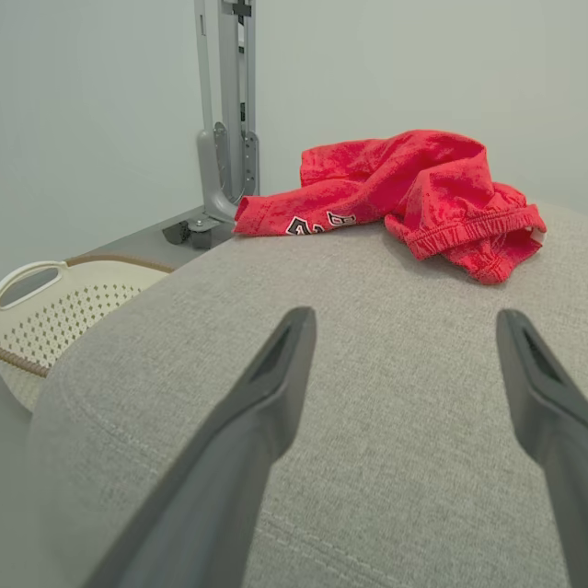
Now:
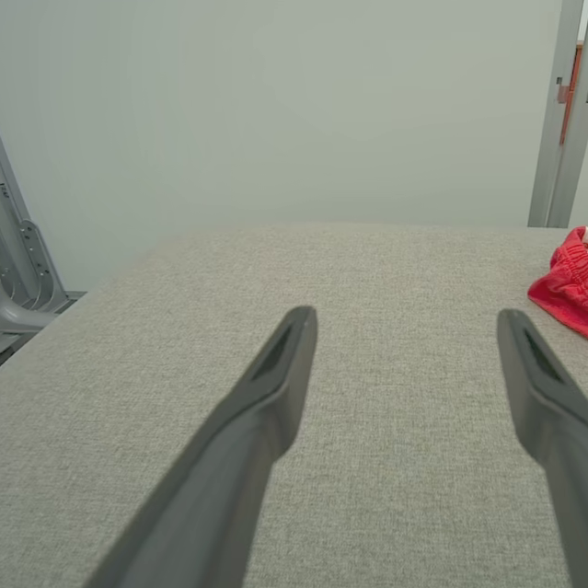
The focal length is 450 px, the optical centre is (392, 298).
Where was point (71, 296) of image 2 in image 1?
hidden
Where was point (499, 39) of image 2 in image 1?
out of view
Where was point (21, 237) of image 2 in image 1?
[242, 145]
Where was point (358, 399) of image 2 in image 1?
[544, 325]
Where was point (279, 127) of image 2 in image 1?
[487, 102]
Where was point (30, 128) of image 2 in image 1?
[279, 56]
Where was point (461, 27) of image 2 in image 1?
out of view
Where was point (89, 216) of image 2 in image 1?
[299, 141]
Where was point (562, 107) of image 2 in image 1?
out of view
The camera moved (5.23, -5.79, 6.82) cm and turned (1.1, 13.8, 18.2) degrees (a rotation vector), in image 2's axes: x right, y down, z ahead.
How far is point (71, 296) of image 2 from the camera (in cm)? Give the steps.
Same point in image 1: hidden, so can't triangulate
Estimated depth: about 97.6 cm
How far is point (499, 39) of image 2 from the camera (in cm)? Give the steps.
Same point in image 1: out of view, so can't triangulate
Estimated depth: about 68.5 cm
